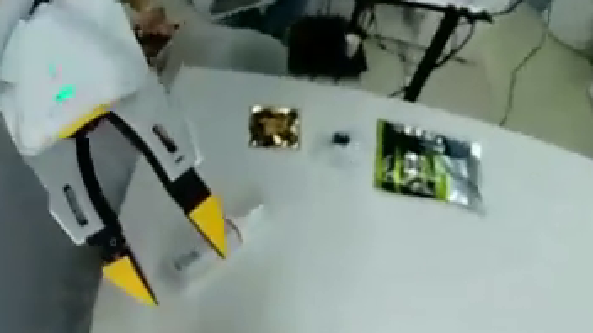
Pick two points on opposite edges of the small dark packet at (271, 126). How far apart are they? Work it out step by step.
Actual size ≈ 6.3 cm
Endpoints: (248, 126), (299, 126)
Size in the image = 299 - 248 = 51 px
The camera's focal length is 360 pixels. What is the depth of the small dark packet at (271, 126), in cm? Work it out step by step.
Depth = focal length * actual size / size in the image = 360 * 6.3 / 51 = 44.5 cm
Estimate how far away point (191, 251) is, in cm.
29.9
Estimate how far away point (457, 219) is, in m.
0.424
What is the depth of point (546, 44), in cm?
262.6
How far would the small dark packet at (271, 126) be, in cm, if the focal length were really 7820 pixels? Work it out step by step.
Depth = focal length * actual size / size in the image = 7820 * 6.3 / 51 = 966.0 cm
